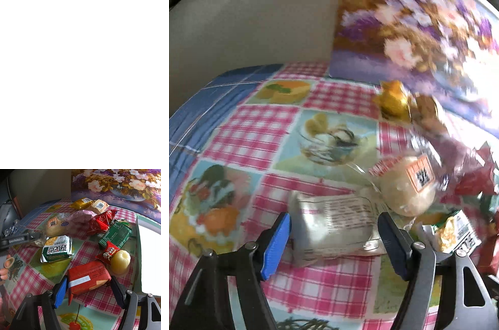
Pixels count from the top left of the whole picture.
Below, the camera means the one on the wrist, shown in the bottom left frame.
the pale jelly cup near (120, 263) distance to camera: 0.102 metres
estimated depth of point (112, 259): 0.114 metres
point (68, 284) depth estimate: 0.099 metres
estimated 3D distance, the red biscuit pack near (87, 278) to the pale jelly cup near (120, 263): 0.055 metres
distance from the green-and-white corn snack bag near (57, 249) to point (152, 251): 0.228 metres
the red biscuit pack near (87, 278) depth: 0.101 metres
the green-and-white corn snack bag near (57, 249) depth estimate: 0.150 metres
